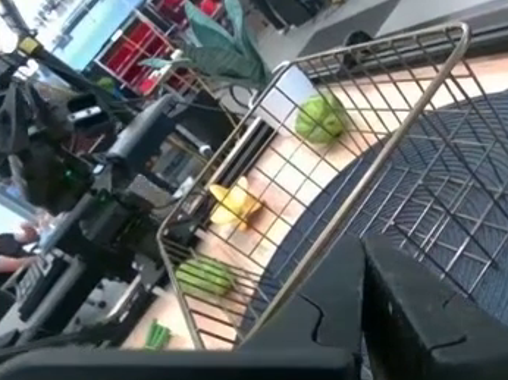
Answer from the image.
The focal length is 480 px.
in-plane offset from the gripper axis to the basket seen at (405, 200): 2.5 in to the right, then 4.2 in down
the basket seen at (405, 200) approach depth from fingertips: 10.7 in
